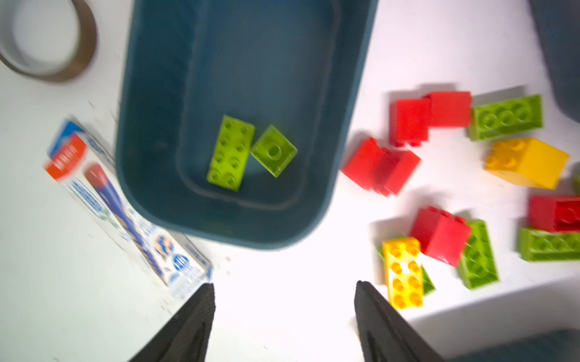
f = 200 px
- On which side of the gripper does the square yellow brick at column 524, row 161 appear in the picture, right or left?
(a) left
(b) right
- (b)
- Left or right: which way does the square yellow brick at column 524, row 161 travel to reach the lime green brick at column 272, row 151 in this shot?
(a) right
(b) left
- (b)
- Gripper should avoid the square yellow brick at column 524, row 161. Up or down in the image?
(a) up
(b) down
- (b)
